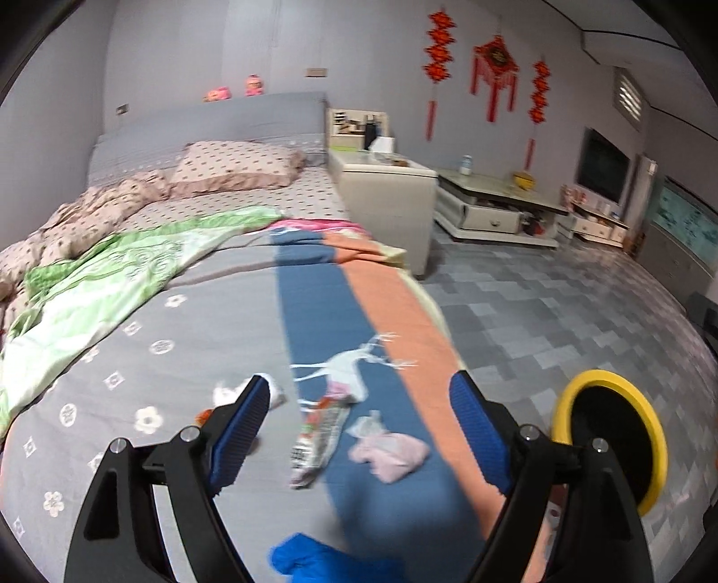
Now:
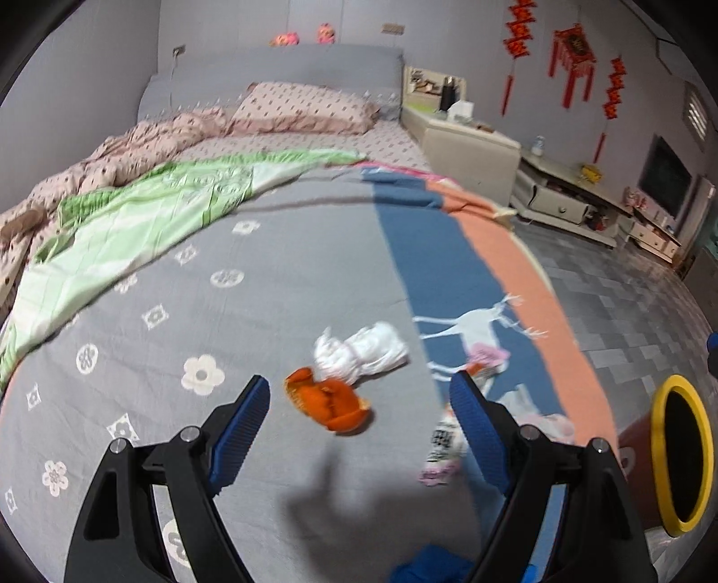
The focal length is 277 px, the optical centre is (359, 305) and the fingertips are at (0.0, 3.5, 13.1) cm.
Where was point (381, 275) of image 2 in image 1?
[271, 333]
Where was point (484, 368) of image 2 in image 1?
[334, 400]
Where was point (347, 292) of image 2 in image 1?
[245, 350]
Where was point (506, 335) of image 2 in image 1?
[370, 369]
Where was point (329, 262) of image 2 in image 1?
[234, 326]
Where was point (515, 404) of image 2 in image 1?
[363, 428]
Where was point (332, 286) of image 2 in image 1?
[234, 346]
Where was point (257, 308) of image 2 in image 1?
[182, 368]
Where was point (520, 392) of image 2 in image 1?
[372, 416]
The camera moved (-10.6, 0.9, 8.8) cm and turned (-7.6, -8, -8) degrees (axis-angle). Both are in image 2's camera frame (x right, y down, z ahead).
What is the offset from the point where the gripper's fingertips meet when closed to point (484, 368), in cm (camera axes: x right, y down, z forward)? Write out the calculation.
In image 1: (334, 400)
Lens distortion: too large to triangulate
Estimated depth ≈ 21.8 cm
Right of the camera ≈ 10.8 cm
Down from the camera ≈ 5.4 cm
Offset = (right, down, depth) − fingertips = (10.8, 5.4, 21.8) − (0.0, 3.5, 13.1) = (10.8, 1.9, 8.7) cm
Between the fingers? no
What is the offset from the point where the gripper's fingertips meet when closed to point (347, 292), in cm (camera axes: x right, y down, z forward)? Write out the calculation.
In image 1: (245, 350)
Lens distortion: too large to triangulate
Estimated depth ≈ 32.1 cm
Right of the camera = (x − centre x) × depth ÷ focal length = (347 − 359) × 32.1 ÷ 277 = -1.4 cm
Down from the camera = (y − centre y) × depth ÷ focal length = (292 − 305) × 32.1 ÷ 277 = -1.5 cm
Offset = (right, down, depth) − fingertips = (-1.4, -1.5, 32.1) − (0.0, 3.5, 13.1) = (-1.4, -5.0, 19.0) cm
Between the fingers? no
